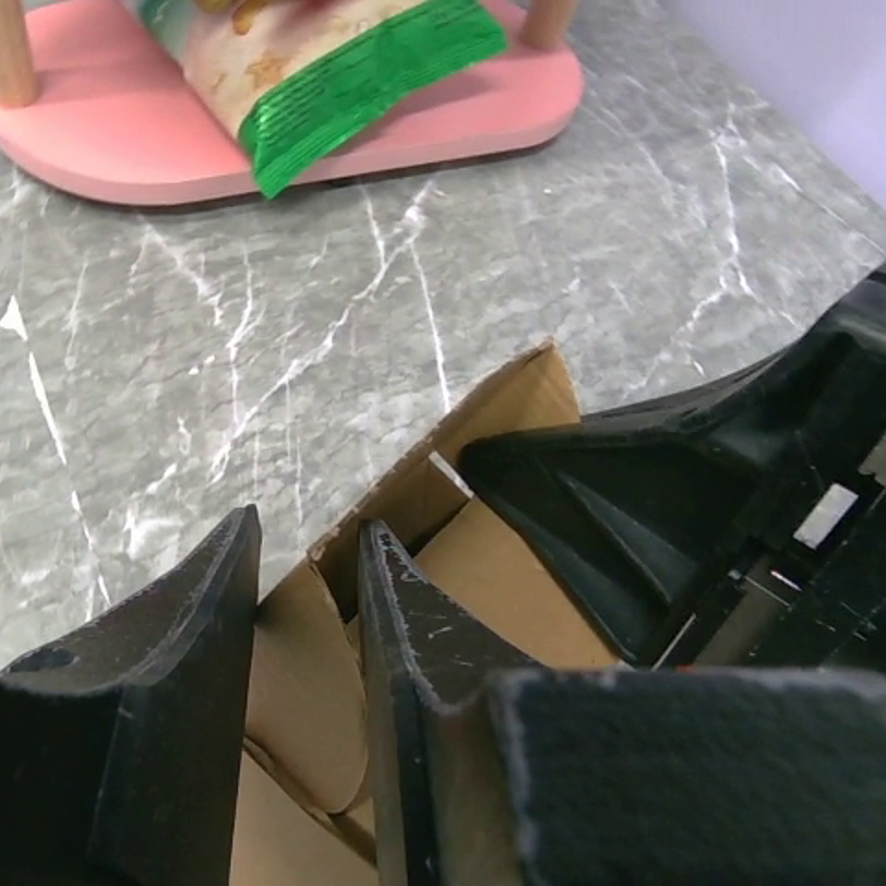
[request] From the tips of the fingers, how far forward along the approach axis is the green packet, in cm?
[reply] 29.1 centimetres
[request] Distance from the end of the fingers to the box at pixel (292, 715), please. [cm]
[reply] 4.5 centimetres
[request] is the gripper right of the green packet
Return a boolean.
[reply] True
